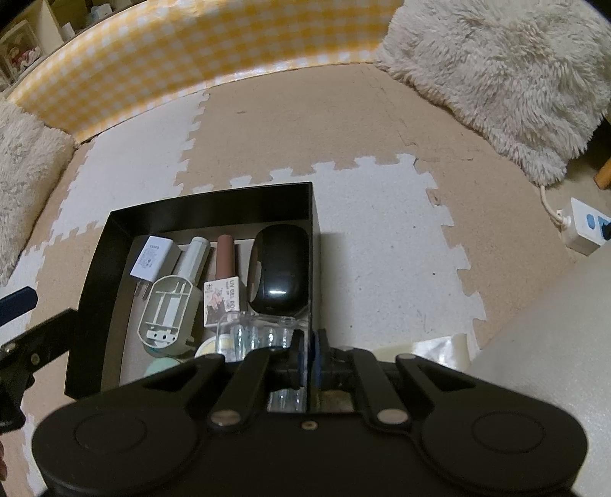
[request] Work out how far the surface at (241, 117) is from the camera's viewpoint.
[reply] The depth is 371 millimetres.
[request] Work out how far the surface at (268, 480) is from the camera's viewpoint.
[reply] The depth is 38 millimetres.
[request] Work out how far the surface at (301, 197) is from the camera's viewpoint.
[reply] The depth is 217 millimetres.
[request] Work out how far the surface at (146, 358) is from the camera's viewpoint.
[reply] The depth is 220 millimetres.
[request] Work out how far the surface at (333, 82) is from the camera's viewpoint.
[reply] The depth is 393 millimetres.
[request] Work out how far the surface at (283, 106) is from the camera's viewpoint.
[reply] The depth is 370 millimetres.
